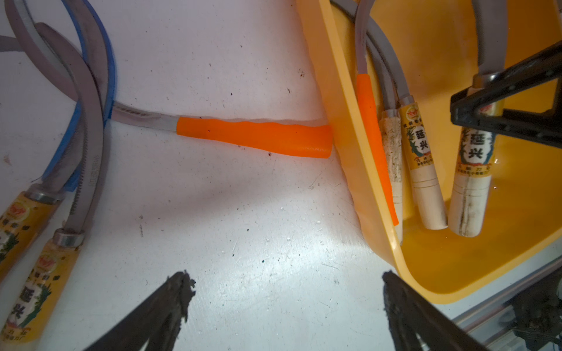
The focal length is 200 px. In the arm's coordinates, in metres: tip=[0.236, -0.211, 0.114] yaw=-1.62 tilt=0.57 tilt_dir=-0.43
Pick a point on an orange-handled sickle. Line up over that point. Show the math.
Orange-handled sickle: at (287, 139)
Spot straight below the gripper: (256, 233)
Error right in the image: about 0.027 m
Error up in the image: about 0.086 m
Image right, in the arm's axes = (cos(yaw), sin(yaw)) = (cos(-1.62), sin(-1.62)) = (-0.049, -0.999)
Image up, in the arm's axes = (-sin(yaw), cos(yaw)) = (0.999, -0.049)
Move = error right * image right + error up * image up = 0.027 * (-0.049, -0.999) + 0.086 * (0.999, -0.049) = (0.085, -0.031) m
New position = tip + move = (0.236, -0.211) + (0.085, -0.031) = (0.321, -0.242) m
Length of the move = sqrt(0.085^2 + (-0.031)^2) = 0.090 m
Already lined up (within 0.02 m)? 0.090 >= 0.02, so no
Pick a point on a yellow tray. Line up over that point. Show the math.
Yellow tray: at (447, 265)
Spot straight below the gripper: (256, 233)
Error right in the image: about 0.172 m
Error up in the image: about -0.026 m
Image right, in the arm's axes = (cos(yaw), sin(yaw)) = (cos(-1.62), sin(-1.62)) = (-0.049, -0.999)
Image up, in the arm's axes = (-sin(yaw), cos(yaw)) = (0.999, -0.049)
Move = error right * image right + error up * image up = 0.172 * (-0.049, -0.999) + (-0.026) * (0.999, -0.049) = (-0.034, -0.171) m
New position = tip + move = (0.236, -0.211) + (-0.034, -0.171) = (0.202, -0.382) m
Length of the move = sqrt((-0.034)^2 + (-0.171)^2) = 0.174 m
Already lined up (within 0.02 m)? 0.174 >= 0.02, so no
